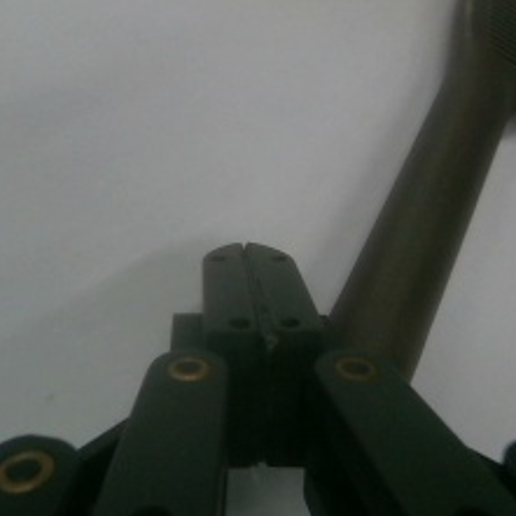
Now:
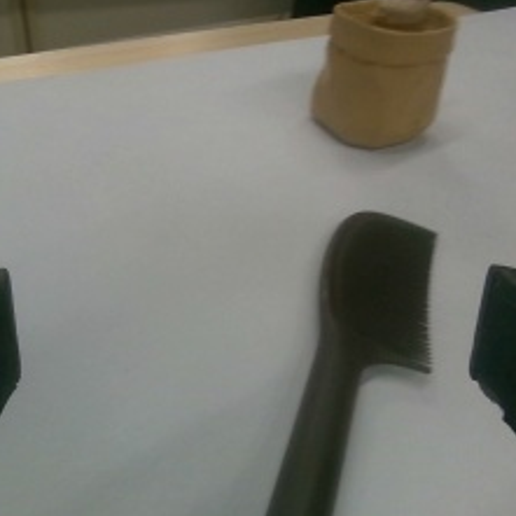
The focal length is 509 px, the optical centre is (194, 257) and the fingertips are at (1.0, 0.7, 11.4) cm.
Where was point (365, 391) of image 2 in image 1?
[503, 152]
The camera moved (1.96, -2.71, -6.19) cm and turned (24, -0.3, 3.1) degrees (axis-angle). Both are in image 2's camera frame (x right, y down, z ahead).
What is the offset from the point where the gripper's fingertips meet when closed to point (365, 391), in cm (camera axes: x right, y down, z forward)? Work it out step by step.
Same point in image 1: (503, 152)
Lens distortion: small
With the camera's turn undone = (503, 152) rotated by (-24, 0.3, -3.1) degrees = (505, 351)
Shift in x = 505 - 365 = 140 px
Pixels from centre = 505 - 194 = 311 px
Depth = (focal length × move right - pixels from centre × move ahead) / shift = (509 × 1.96 - 311 × (-6.19)) / 140 = (997.64 - (-1925.09)) / 140 = 2922.73 / 140 = 20.9 cm
Right of the camera = (x - centre x) × depth / focal length = (365 - 194) × 20.9 / 509 = 7.0 cm
Down from the camera = (y - centre y) × depth / focal length = (391 - 257) × 20.9 / 509 = 5.5 cm
From the fingertips = (right, down, depth) - fingertips = (7.0, 5.5, 20.9) - (1.0, 0.7, 11.4) = (6.0, 4.8, 9.5) cm
Between the fingers? no
